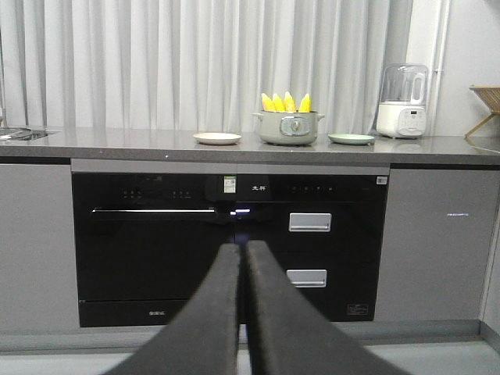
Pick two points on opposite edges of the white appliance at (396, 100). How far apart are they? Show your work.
Physical size ≈ 22.6 cm
Opposite edges: (379, 100), (426, 101)
Apparent size = sqrt((426 - 379)^2 + (101 - 100)^2) = 47 px
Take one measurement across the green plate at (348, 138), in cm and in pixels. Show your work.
Physical size ≈ 18.7 cm
Opposite edges: (328, 137), (373, 140)
Apparent size = sqrt((373 - 328)^2 + (140 - 137)^2) = 45 px
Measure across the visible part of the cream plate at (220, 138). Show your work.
Physical size ≈ 18.2 cm
Opposite edges: (194, 138), (241, 138)
Apparent size = 241 - 194 = 47 px
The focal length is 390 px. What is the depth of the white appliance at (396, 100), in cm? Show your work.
Distance = focal length * physical size / apparent size = 390 * 22.6 / 47 = 187.5 cm
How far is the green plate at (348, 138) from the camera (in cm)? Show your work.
Distance = focal length * physical size / apparent size = 390 * 18.7 / 45 = 162.1 cm
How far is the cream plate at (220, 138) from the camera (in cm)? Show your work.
Distance = focal length * physical size / apparent size = 390 * 18.2 / 47 = 151.0 cm
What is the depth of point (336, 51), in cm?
196.9
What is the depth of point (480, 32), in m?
2.030
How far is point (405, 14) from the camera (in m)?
2.007
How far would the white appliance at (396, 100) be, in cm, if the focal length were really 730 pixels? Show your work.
Distance = focal length * physical size / apparent size = 730 * 22.6 / 47 = 351.0 cm
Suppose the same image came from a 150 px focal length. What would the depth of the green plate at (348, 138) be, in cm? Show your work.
Distance = focal length * physical size / apparent size = 150 * 18.7 / 45 = 62.3 cm
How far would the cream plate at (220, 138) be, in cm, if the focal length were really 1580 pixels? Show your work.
Distance = focal length * physical size / apparent size = 1580 * 18.2 / 47 = 611.8 cm
